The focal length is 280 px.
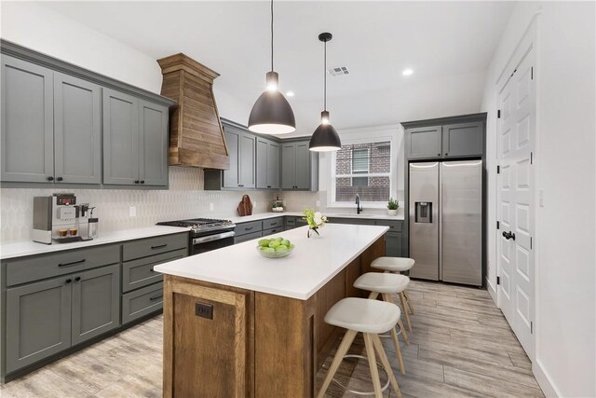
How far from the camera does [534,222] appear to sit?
2.17 meters

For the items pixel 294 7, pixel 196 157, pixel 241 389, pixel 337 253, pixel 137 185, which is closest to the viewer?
pixel 241 389

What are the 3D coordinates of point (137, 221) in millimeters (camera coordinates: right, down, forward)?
(-1973, 275, 3490)

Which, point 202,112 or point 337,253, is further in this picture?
point 202,112

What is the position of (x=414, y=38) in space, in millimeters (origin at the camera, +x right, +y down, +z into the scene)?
(1299, -1780, 3158)

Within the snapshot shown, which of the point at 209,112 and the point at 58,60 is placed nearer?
the point at 58,60

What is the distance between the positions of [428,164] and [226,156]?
3112 mm

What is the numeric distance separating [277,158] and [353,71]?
8.02 feet

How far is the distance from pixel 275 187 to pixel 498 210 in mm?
3733

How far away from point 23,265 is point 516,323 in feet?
13.5

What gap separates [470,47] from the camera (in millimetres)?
3377

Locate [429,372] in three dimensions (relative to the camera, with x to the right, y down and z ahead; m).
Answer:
(1.00, 1.31, 2.16)

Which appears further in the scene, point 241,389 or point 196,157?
point 196,157

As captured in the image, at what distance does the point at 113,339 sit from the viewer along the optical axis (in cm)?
265

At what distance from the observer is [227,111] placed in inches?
193

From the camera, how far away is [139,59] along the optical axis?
11.3 feet

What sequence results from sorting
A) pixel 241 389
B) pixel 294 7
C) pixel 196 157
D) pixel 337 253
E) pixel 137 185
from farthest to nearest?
1. pixel 196 157
2. pixel 137 185
3. pixel 294 7
4. pixel 337 253
5. pixel 241 389

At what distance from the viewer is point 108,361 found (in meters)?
2.31

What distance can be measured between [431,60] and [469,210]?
2.15 m

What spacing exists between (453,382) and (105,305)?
2.95 meters

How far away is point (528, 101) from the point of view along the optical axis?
2.31 m

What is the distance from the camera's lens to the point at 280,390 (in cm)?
138

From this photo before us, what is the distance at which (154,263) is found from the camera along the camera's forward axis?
3016 millimetres
